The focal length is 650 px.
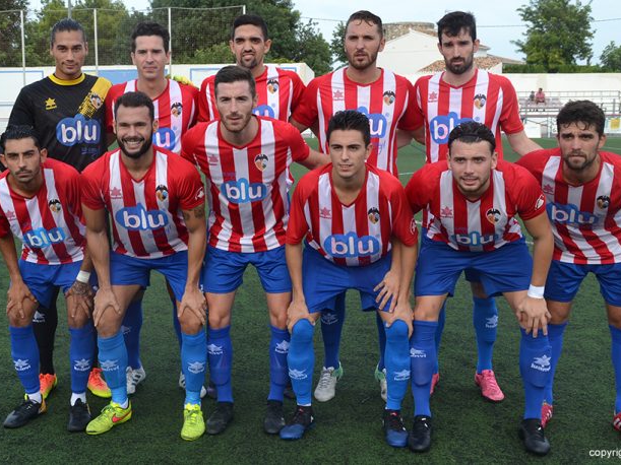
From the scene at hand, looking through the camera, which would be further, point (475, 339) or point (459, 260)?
point (475, 339)

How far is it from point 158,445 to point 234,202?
4.25 ft

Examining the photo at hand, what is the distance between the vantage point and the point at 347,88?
396 cm

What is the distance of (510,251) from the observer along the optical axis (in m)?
3.42

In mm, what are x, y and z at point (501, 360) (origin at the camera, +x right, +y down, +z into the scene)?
(1251, 842, 4249)

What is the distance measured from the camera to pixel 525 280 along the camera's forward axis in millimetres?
3369

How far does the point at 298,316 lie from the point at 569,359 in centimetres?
195

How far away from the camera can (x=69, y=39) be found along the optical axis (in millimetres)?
3873

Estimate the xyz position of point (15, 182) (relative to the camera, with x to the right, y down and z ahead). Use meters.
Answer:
(-1.55, -0.26, 3.43)

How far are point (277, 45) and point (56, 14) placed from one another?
534 inches

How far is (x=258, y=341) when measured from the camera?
4608mm

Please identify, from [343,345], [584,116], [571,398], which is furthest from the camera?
[343,345]

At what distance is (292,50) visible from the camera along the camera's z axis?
43.5 meters

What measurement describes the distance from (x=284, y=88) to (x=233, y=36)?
1.47ft

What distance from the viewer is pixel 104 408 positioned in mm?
3486

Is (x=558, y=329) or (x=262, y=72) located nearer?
(x=558, y=329)

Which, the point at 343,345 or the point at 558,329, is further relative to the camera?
the point at 343,345

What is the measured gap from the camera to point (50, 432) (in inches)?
132

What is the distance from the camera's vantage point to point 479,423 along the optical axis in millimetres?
3410

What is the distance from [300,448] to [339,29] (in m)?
49.0

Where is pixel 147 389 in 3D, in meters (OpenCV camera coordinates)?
(-0.97, 0.94, 3.89)

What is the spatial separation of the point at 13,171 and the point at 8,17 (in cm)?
2720

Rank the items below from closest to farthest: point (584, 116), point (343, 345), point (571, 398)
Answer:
point (584, 116) → point (571, 398) → point (343, 345)
